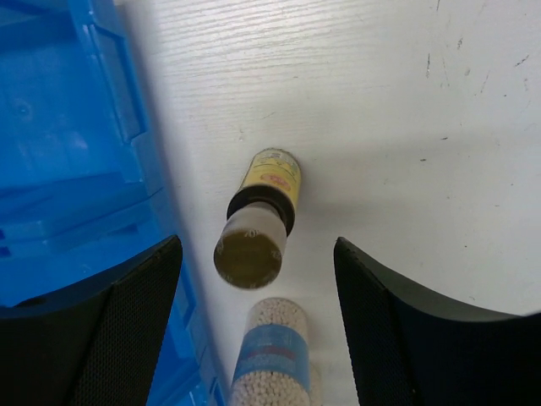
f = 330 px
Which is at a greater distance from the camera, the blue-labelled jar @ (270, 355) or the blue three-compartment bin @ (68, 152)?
The blue three-compartment bin sits farther back.
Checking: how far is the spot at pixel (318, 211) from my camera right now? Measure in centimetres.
I'd estimate 28.1 cm.
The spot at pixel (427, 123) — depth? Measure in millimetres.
Its depth is about 251 mm.
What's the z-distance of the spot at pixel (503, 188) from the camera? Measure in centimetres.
Roughly 26.2 cm from the viewpoint.
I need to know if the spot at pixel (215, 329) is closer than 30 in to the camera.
Yes.
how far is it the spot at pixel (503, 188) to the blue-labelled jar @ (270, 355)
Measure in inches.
It's about 8.8 in.
